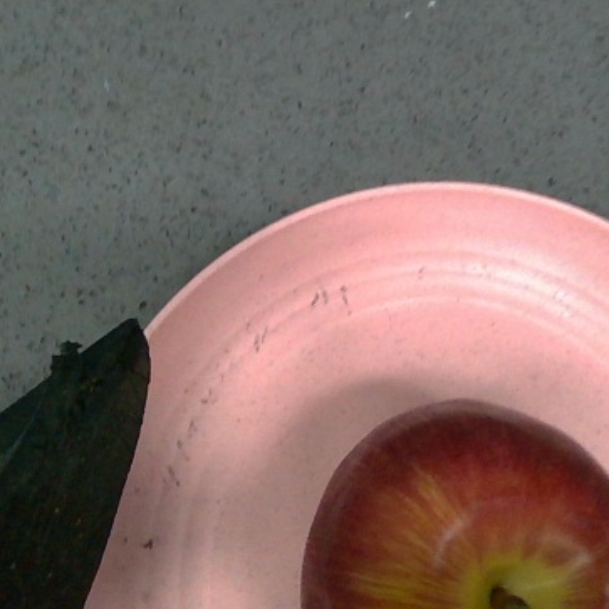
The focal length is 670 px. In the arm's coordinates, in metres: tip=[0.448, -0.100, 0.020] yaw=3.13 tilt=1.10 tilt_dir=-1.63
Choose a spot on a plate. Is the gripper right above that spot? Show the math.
Plate: pixel (378, 304)
Where the gripper would land: (378, 440)
Gap right in the picture ≈ 0.008 m
Gap up in the picture ≈ 0.058 m
Picture right, in the arm's axes = (cos(yaw), sin(yaw)) = (cos(3.13), sin(3.13)) = (-1.000, 0.012)
Picture up, in the arm's axes = (-sin(yaw), cos(yaw)) = (-0.012, -1.000)
Move = gap right * picture right + gap up * picture up = 0.008 * (-1.000, 0.012) + 0.058 * (-0.012, -1.000) = (-0.009, -0.058) m
New position = tip + move = (0.448, -0.100) + (-0.009, -0.058) = (0.439, -0.158) m
Distance to move = sqrt((-0.009)^2 + (-0.058)^2) = 0.059 m
Lined up (within 0.02 m)? 0.059 >= 0.02, so no
